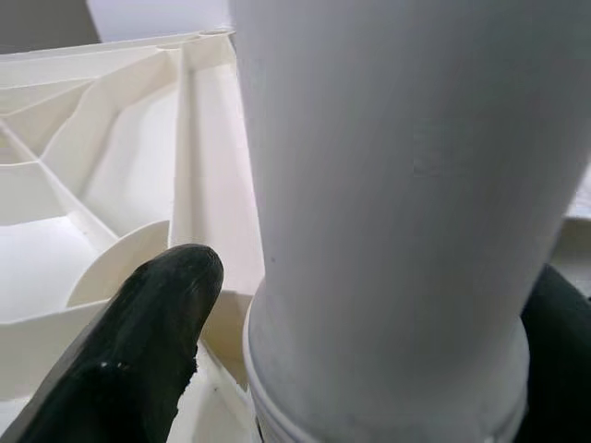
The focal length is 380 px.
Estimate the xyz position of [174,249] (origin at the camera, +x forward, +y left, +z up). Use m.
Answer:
(0.091, 0.030, -0.008)

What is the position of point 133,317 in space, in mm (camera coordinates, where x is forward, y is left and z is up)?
(62, 27, -17)

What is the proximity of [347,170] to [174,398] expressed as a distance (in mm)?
55

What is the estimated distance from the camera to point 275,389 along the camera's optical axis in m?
0.060

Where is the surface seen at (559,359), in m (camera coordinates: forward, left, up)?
(0.056, -0.039, -0.021)

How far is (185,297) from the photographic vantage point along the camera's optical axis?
73mm

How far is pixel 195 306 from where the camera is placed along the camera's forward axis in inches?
3.03

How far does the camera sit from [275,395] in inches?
2.36

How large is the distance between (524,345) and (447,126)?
4.3cm

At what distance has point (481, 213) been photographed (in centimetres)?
4.2

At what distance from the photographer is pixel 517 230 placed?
4.5 centimetres

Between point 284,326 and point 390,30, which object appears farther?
point 284,326

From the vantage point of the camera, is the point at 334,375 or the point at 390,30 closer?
the point at 390,30

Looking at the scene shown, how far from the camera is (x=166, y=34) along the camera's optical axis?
1.376ft

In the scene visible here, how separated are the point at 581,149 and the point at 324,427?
51mm

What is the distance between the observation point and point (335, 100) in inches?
1.44

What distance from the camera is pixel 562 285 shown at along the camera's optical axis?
0.062m

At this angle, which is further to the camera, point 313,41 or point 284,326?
point 284,326

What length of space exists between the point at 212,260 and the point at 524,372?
0.067 meters
